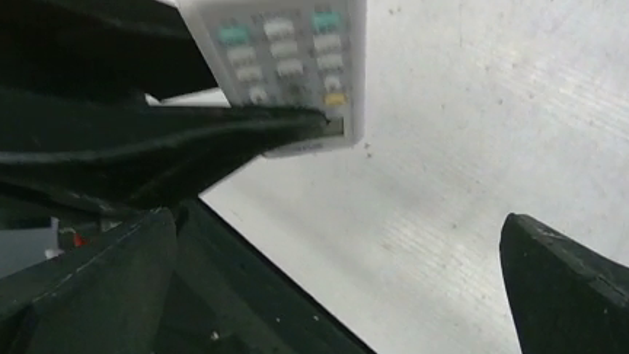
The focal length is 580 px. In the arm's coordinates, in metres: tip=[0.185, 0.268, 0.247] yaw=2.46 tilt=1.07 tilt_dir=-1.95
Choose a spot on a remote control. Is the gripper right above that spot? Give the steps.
Remote control: at (273, 12)
Going straight down, the gripper lands at: (527, 222)
Offset right in the picture ≈ -0.011 m
Offset up in the picture ≈ 0.054 m
Picture right, in the arm's axes = (cos(yaw), sin(yaw)) = (cos(2.46), sin(2.46)) = (-0.777, 0.630)
Picture up, in the arm's axes = (-sin(yaw), cos(yaw)) = (-0.630, -0.777)
Move = offset right × picture right + offset up × picture up = -0.011 × (-0.777, 0.630) + 0.054 × (-0.630, -0.777) = (-0.025, -0.049) m
New position = tip + move = (0.185, 0.268) + (-0.025, -0.049) = (0.160, 0.219) m
Distance to move = √((-0.025)² + (-0.049)²) = 0.055 m
Lined up (within 0.02 m)? 0.055 ≥ 0.02, so no
